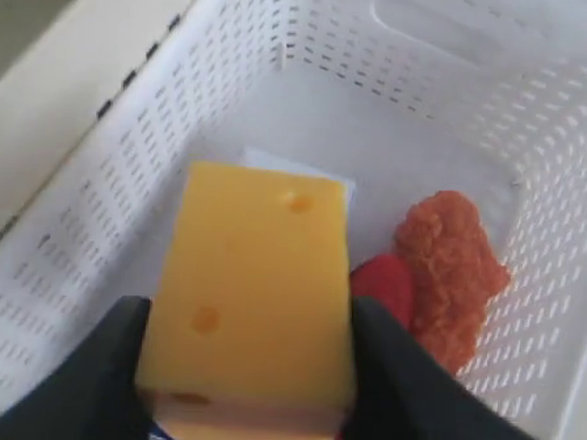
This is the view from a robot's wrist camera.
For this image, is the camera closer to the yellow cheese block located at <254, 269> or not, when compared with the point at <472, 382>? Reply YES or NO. YES.
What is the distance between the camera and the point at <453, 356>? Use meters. 0.231
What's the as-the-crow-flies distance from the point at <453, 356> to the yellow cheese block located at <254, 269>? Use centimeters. 13.8
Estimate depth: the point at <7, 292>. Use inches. 6.9
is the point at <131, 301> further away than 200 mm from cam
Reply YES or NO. NO.
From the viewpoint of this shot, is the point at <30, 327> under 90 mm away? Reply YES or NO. NO.
